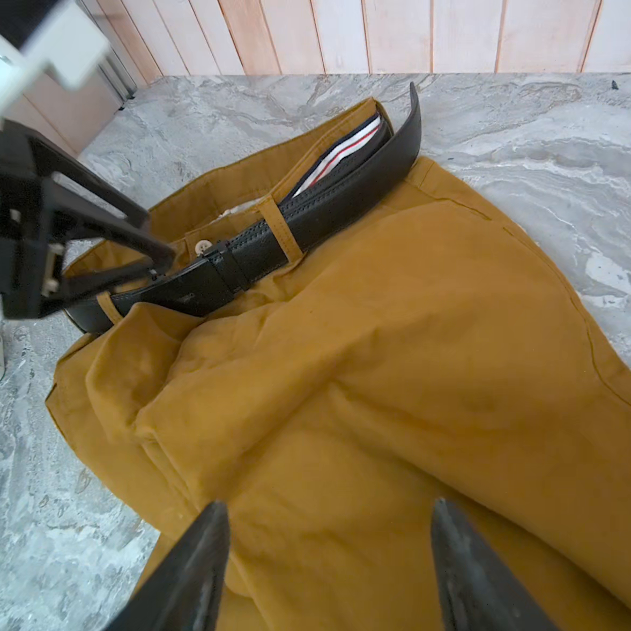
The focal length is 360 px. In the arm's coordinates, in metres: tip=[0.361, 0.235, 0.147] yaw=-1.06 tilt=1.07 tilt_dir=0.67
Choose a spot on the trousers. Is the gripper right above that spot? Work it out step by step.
Trousers: pixel (423, 362)
Going straight down, the gripper lands at: (390, 546)
Gap right in the picture ≈ 0.028 m
Gap up in the picture ≈ 0.082 m
Picture right, in the arm's axes = (cos(yaw), sin(yaw)) = (cos(-1.06), sin(-1.06)) = (0.489, -0.872)
Picture up, in the arm's axes = (-sin(yaw), cos(yaw)) = (0.872, 0.489)
Move = gap right × picture right + gap up × picture up = 0.028 × (0.489, -0.872) + 0.082 × (0.872, 0.489) = (0.085, 0.016) m
New position = tip + move = (0.361, 0.235) + (0.085, 0.016) = (0.446, 0.251) m
Length of the move = √(0.085² + 0.016²) = 0.086 m
Lined up (within 0.02 m)? 0.086 ≥ 0.02, so no
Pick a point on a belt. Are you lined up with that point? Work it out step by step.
Belt: pixel (340, 184)
Going straight down, the gripper lands at: (390, 546)
Gap right in the picture ≈ -0.015 m
Gap up in the picture ≈ 0.213 m
Picture right, in the arm's axes = (cos(yaw), sin(yaw)) = (cos(-1.06), sin(-1.06)) = (0.489, -0.872)
Picture up, in the arm's axes = (-sin(yaw), cos(yaw)) = (0.872, 0.489)
Move = gap right × picture right + gap up × picture up = -0.015 × (0.489, -0.872) + 0.213 × (0.872, 0.489) = (0.178, 0.117) m
New position = tip + move = (0.361, 0.235) + (0.178, 0.117) = (0.539, 0.352) m
Length of the move = √(0.178² + 0.117²) = 0.213 m
Lined up (within 0.02 m)? 0.213 ≥ 0.02, so no
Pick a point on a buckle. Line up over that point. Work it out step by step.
Buckle: pixel (190, 284)
Going straight down, the gripper lands at: (390, 546)
Gap right in the picture ≈ -0.138 m
Gap up in the picture ≈ 0.161 m
Picture right, in the arm's axes = (cos(yaw), sin(yaw)) = (cos(-1.06), sin(-1.06)) = (0.489, -0.872)
Picture up, in the arm's axes = (-sin(yaw), cos(yaw)) = (0.872, 0.489)
Move = gap right × picture right + gap up × picture up = -0.138 × (0.489, -0.872) + 0.161 × (0.872, 0.489) = (0.073, 0.199) m
New position = tip + move = (0.361, 0.235) + (0.073, 0.199) = (0.434, 0.434) m
Length of the move = √(0.073² + 0.199²) = 0.212 m
Lined up before moving (within 0.02 m)? 0.212 ≥ 0.02, so no
